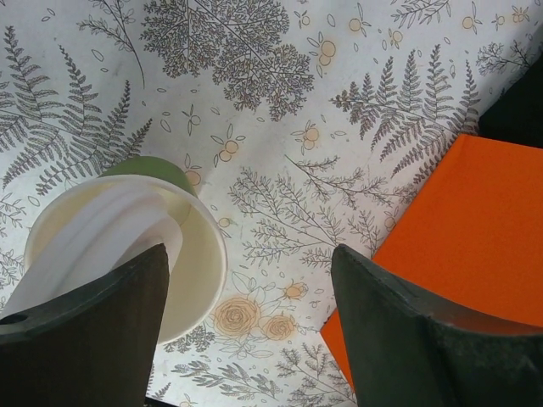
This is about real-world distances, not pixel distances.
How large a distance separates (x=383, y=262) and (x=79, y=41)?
0.277 meters

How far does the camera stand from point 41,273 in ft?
0.425

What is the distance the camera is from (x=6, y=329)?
0.210 feet

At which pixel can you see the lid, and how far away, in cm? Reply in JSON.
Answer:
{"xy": [87, 242], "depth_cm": 13.4}

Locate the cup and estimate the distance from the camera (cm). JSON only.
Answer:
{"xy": [202, 254], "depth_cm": 17.8}

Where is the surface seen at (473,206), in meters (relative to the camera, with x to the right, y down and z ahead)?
(0.141, 0.002, 0.262)

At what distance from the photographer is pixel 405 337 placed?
0.258 feet

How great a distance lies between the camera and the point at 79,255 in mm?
131

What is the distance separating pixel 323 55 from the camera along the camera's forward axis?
0.260 metres

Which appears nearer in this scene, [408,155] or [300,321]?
[408,155]

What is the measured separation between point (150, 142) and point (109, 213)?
0.406 ft

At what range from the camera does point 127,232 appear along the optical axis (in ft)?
0.452

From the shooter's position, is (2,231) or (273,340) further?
(273,340)

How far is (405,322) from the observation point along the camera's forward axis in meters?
0.079

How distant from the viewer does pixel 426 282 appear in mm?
268

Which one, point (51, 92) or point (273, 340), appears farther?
point (273, 340)

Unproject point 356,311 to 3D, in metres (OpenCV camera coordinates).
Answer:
(0.026, 0.033, 0.114)

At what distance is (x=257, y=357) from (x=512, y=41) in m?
0.334

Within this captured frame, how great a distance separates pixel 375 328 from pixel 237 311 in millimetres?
231
